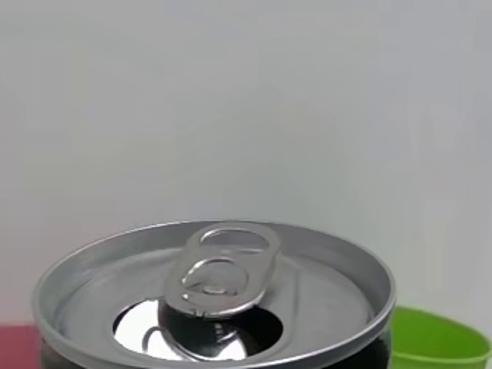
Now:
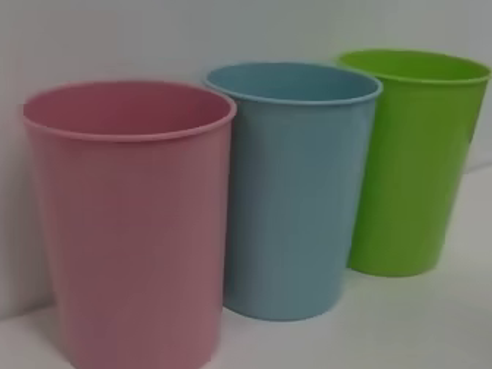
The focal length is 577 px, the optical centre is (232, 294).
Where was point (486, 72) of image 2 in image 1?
[487, 349]
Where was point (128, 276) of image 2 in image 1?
out of view
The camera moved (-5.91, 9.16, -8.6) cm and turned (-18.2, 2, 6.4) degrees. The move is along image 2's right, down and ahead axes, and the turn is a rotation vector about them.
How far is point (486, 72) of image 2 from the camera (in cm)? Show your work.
Same point in image 1: (487, 349)
Lens distortion: small
With the camera's turn undone = (487, 349) rotated by (18.2, -2, -6.4) degrees = (464, 136)
Shift in y = 136 - 72 = 64 px
Pixels from centre = 136 - 294 = -158 px
Depth = (focal length * move down - pixels from centre * move ahead) / shift = (577 * 9.16 - (-158) * (-8.6)) / 64 = (5285.32 - 1358.8) / 64 = 3926.52 / 64 = 61.4 cm
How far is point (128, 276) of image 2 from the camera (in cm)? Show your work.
Same point in image 1: out of view, so can't triangulate
Estimated depth ~ 44.4 cm
